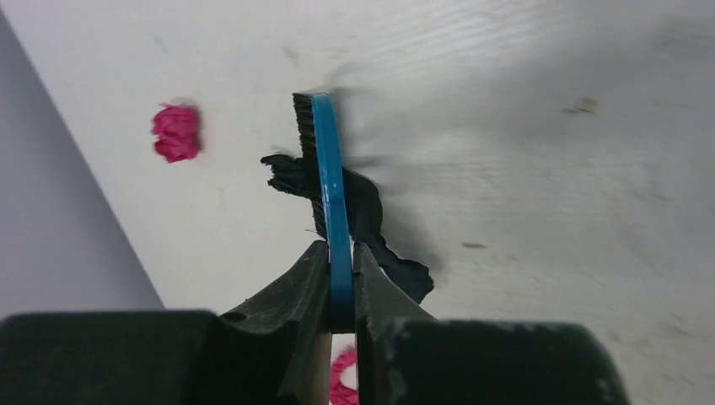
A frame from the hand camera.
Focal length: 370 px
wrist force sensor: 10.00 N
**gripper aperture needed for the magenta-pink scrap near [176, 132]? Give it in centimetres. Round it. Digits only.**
3

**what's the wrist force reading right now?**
The wrist force sensor reads 10.00 N.

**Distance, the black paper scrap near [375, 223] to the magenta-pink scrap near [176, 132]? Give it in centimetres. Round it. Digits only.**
16

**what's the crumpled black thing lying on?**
the pale, marked surface

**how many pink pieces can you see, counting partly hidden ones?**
two

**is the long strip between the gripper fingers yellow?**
No, the long strip between the fingers is blue.

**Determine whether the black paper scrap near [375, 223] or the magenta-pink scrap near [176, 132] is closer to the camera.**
black paper scrap

